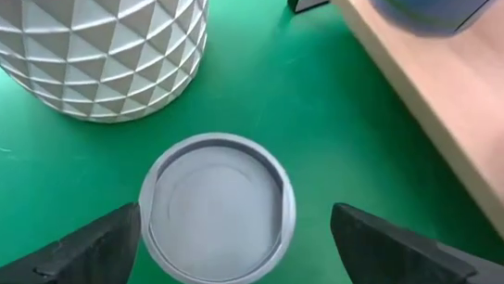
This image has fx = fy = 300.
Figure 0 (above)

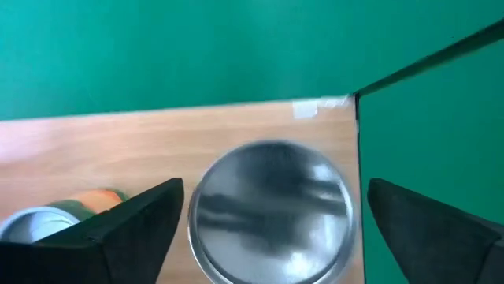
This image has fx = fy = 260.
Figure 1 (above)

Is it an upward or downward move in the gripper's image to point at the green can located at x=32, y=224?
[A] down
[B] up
[A]
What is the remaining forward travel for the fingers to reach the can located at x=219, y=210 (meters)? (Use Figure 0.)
0.012 m
